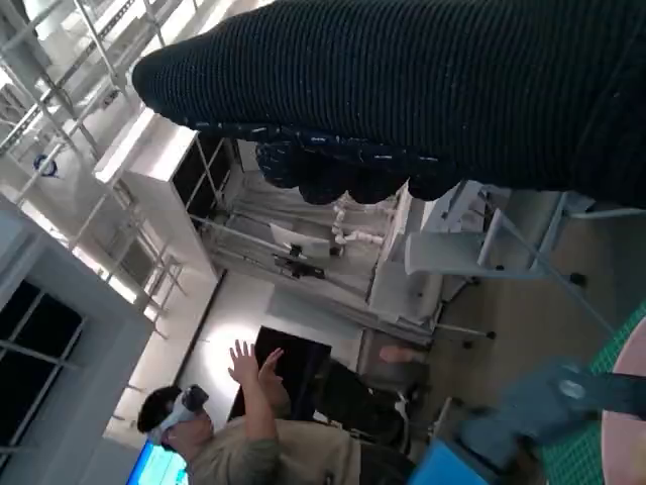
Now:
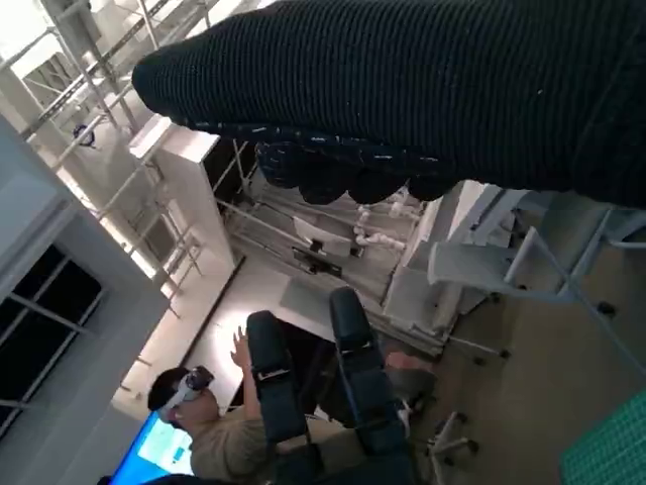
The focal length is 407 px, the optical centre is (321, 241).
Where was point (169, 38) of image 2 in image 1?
[123, 59]
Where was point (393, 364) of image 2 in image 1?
[385, 358]
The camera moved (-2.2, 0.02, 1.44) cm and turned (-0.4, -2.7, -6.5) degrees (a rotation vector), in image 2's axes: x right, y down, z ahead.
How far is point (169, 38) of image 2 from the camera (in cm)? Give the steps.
Match in image 1: (123, 59)
Lens distortion: small
With the camera's turn undone = (123, 59) rotated by (0.4, 2.7, 6.5) degrees = (167, 39)
Shift in x = 167 − 169 = -2 px, too small to triangulate
Depth ≈ 305.2 cm
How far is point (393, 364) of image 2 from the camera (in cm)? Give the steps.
Match in image 1: (385, 358)
Lens distortion: small
With the camera's turn undone = (385, 358) rotated by (0.4, 2.7, 6.5) degrees = (391, 363)
Shift in x = 391 − 393 = -2 px, too small to triangulate
Depth ≈ 435.3 cm
